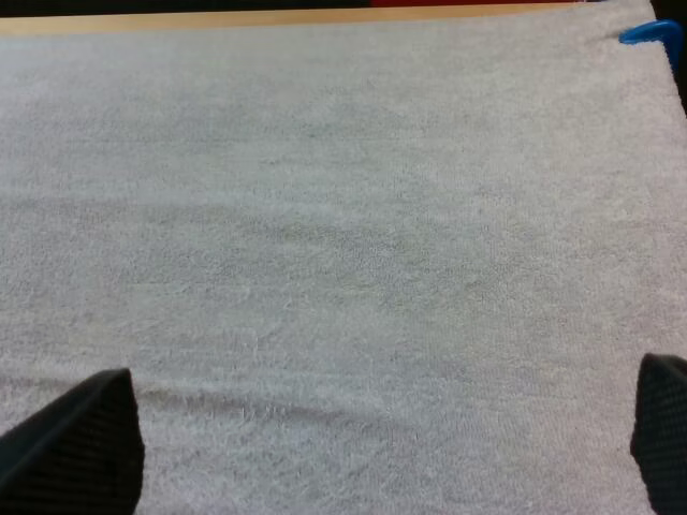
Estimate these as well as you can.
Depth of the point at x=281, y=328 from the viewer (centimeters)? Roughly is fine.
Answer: 41 cm
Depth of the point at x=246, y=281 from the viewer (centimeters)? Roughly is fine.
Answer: 44 cm
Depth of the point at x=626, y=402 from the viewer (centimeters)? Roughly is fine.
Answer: 35 cm
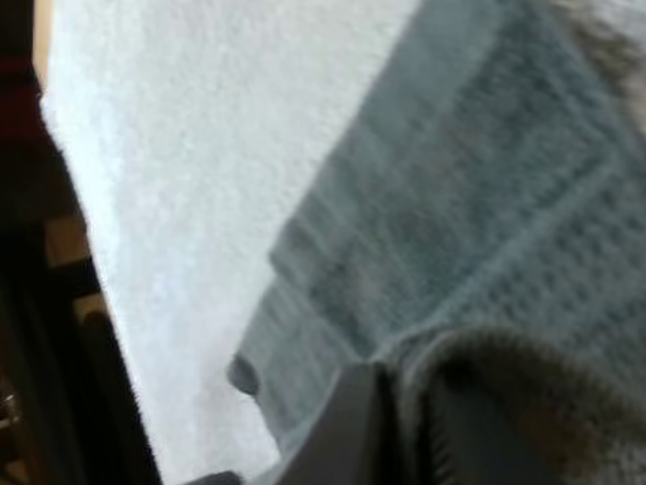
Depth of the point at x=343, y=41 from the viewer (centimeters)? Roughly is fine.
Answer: 26 cm
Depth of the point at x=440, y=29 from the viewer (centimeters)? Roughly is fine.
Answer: 21 cm
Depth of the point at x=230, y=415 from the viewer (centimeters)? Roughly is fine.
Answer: 48 cm
